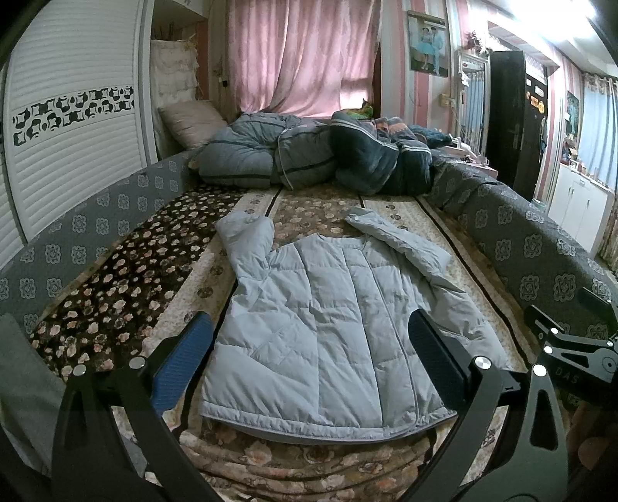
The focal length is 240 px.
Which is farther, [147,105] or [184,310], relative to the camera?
[147,105]

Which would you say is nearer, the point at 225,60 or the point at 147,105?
the point at 147,105

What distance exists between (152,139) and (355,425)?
176.1cm

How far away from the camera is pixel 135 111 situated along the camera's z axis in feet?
3.37

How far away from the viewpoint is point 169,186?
1.16m

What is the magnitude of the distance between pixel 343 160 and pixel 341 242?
586 millimetres

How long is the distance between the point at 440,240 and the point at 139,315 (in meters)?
1.01

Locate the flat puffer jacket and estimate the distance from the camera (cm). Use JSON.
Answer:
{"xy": [328, 328], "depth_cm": 44.9}

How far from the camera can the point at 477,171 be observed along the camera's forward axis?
88.9 centimetres

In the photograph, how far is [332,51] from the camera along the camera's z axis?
1537 millimetres

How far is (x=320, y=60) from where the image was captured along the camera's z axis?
1598 millimetres

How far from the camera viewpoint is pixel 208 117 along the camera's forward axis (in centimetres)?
168.2

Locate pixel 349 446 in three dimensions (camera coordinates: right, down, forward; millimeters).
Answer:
(65, 311, 272)

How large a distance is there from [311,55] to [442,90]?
1.26 metres

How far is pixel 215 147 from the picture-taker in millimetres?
1229

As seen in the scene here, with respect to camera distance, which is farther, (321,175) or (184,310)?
(321,175)

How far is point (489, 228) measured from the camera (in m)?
0.66

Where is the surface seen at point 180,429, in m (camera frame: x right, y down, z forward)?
(-0.217, 0.311, 0.272)
